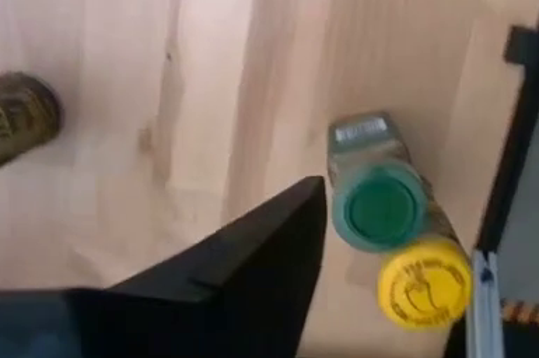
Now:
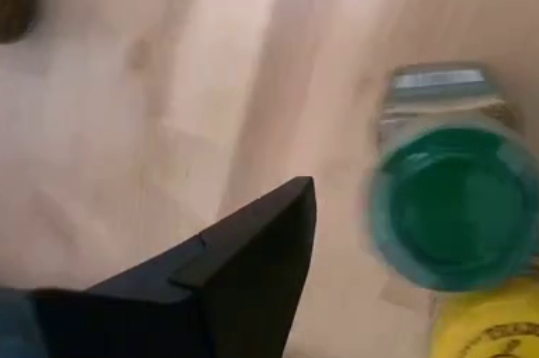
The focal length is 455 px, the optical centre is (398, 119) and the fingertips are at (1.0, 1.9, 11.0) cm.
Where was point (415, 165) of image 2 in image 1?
[356, 189]
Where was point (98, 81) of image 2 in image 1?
[115, 164]
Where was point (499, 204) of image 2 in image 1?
[402, 201]
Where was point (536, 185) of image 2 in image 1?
[422, 189]
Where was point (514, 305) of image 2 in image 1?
[416, 251]
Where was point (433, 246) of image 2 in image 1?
[373, 230]
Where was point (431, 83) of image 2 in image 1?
[358, 133]
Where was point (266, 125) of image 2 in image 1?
[246, 174]
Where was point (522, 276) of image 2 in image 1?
[419, 234]
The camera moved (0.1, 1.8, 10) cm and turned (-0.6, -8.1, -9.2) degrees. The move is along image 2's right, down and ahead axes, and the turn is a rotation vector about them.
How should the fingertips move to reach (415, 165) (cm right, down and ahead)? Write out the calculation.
In image 1: (356, 189)
Lens distortion: small, but the shift is too small to rely on once the turn is undone
Depth by eye ≈ 10.7 cm
Right of the camera = (x − centre x) × depth ÷ focal length = (415 − 398) × 10.7 ÷ 455 = 0.4 cm
Down from the camera = (y − centre y) × depth ÷ focal length = (165 − 119) × 10.7 ÷ 455 = 1.1 cm
Offset = (right, down, depth) − fingertips = (0.4, 1.1, 10.7) − (1.0, 1.9, 11.0) = (-0.6, -0.8, -0.3) cm
Between the fingers? yes
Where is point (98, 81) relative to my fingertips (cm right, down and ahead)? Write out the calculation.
In image 1: (115, 164)
Lens distortion: small
Without the rotation = (115, 164) rotated by (0.6, 8.1, 9.2) degrees = (195, 119)
Disparity in x = 195 − 98 = 97 px
Pixels from centre = 195 − 398 = -203 px
Depth = (focal length × move right − pixels from centre × move ahead) ÷ disparity = (455 × 0.1 − (-203) × 10) ÷ 97 = (45.5 − (-2030)) ÷ 97 = 2075.5 ÷ 97 = 21.4 cm
Right of the camera ≈ -14.3 cm
Down from the camera ≈ -1.8 cm
Offset = (right, down, depth) − fingertips = (-14.3, -1.8, 21.4) − (1.0, 1.9, 11.0) = (-15.3, -3.7, 10.4) cm
Between the fingers? no
